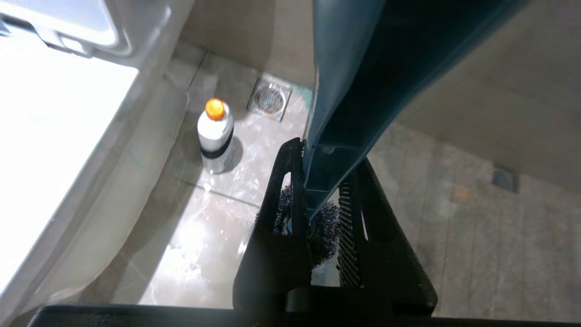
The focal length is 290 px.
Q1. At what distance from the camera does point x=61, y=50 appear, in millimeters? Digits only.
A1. 302

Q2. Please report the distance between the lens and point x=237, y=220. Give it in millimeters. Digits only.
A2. 702

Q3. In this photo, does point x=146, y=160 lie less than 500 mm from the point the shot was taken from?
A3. Nope.

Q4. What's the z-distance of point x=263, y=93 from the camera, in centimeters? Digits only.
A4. 81.4

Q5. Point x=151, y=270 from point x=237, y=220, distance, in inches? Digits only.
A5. 8.4

